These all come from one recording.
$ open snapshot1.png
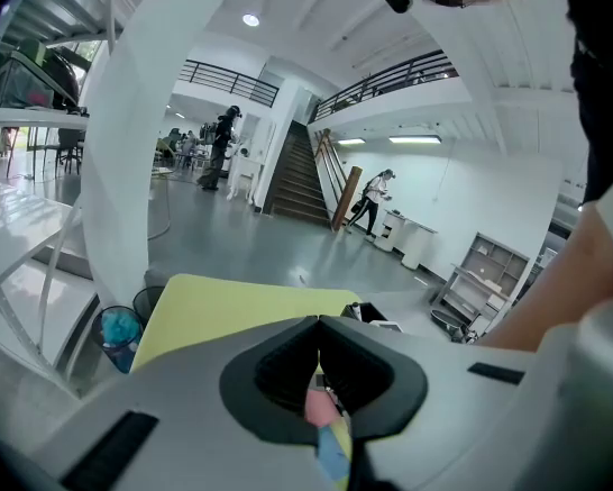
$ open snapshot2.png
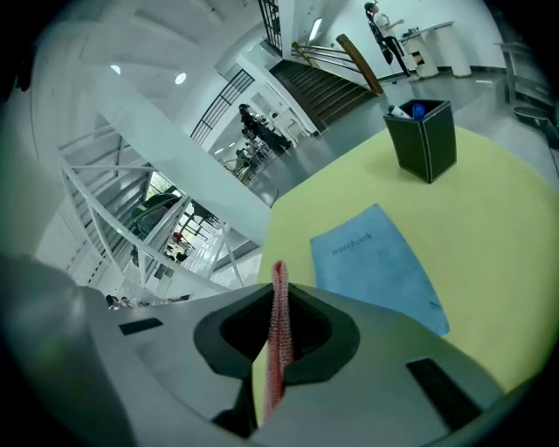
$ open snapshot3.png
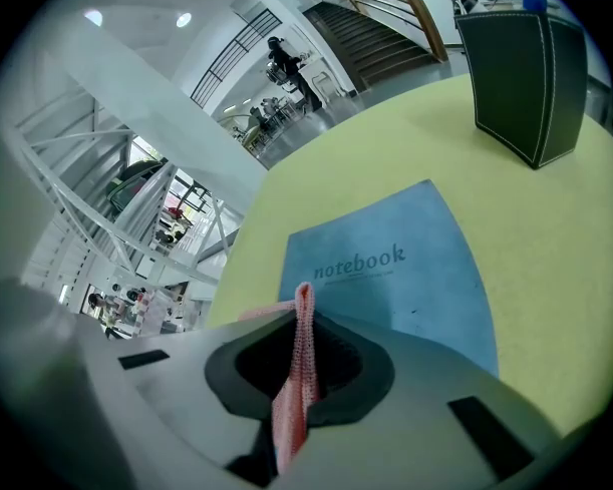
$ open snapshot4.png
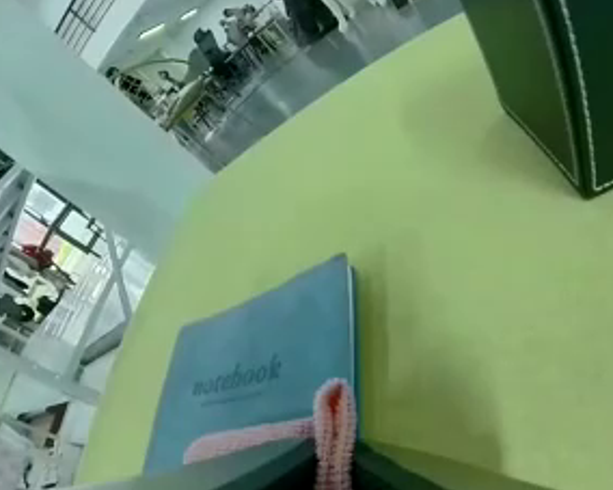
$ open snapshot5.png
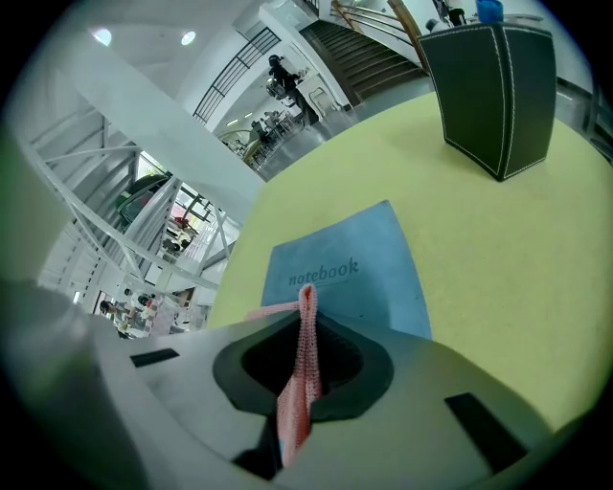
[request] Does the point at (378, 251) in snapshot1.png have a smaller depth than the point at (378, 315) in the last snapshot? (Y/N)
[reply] N.
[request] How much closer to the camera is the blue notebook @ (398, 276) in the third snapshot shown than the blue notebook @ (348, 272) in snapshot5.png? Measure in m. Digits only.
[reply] 0.02
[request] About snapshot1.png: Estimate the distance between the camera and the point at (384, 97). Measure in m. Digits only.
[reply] 2.20
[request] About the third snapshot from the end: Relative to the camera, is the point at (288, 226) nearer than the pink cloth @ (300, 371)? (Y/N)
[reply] N.
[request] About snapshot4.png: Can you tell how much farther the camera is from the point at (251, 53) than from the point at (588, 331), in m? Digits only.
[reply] 4.47
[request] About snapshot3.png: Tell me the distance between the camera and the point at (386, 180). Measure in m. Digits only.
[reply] 0.13
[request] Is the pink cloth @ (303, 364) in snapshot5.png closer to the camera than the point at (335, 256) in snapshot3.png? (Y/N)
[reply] Y.
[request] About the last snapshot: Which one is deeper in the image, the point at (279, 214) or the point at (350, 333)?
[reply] point at (279, 214)
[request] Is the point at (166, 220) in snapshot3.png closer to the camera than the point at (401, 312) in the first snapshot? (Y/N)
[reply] N.
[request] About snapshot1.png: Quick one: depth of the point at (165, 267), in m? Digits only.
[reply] 0.87
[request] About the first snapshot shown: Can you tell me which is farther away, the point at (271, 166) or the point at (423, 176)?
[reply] point at (423, 176)
